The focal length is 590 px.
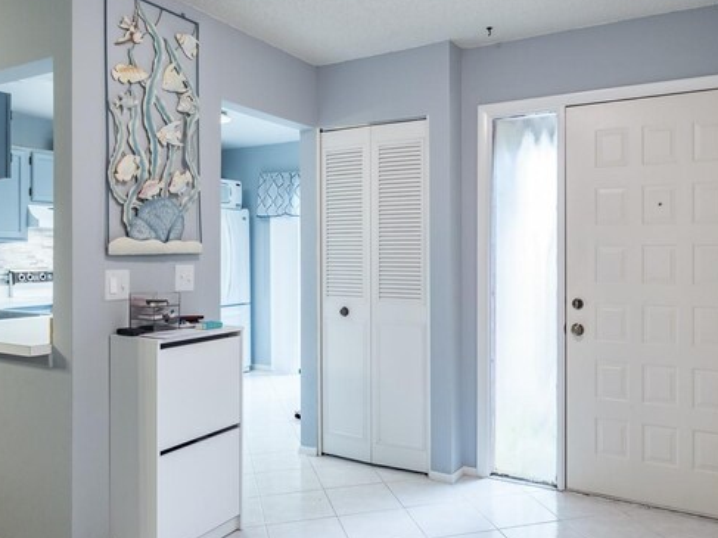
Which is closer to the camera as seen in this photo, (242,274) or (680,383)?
(680,383)

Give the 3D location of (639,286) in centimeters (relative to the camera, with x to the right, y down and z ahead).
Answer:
(143, 9, 297)

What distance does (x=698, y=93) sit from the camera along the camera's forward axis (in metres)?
2.83

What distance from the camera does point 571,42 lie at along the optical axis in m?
3.15

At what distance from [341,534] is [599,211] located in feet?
6.77

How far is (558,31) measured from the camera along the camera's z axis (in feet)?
10.4

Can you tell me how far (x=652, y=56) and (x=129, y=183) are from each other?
2.60 metres

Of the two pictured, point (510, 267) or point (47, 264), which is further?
point (47, 264)

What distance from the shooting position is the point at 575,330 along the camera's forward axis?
10.3 feet

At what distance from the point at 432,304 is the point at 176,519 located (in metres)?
1.72

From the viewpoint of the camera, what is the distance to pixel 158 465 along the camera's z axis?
238 centimetres

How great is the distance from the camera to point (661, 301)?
2.92 meters

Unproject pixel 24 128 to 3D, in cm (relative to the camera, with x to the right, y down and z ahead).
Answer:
(-288, -121, 521)

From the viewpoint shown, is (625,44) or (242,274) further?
(242,274)

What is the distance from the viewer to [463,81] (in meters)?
3.48

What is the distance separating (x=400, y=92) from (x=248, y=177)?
359 centimetres

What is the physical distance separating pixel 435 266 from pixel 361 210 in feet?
2.00

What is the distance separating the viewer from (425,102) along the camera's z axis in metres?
3.41

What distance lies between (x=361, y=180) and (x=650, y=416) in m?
2.08

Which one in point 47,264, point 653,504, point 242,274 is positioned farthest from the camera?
point 242,274

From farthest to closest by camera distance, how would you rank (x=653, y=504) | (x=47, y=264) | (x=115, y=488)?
(x=47, y=264)
(x=653, y=504)
(x=115, y=488)

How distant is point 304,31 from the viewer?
3233mm

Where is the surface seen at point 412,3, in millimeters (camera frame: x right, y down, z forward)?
(259, -1289, 2861)
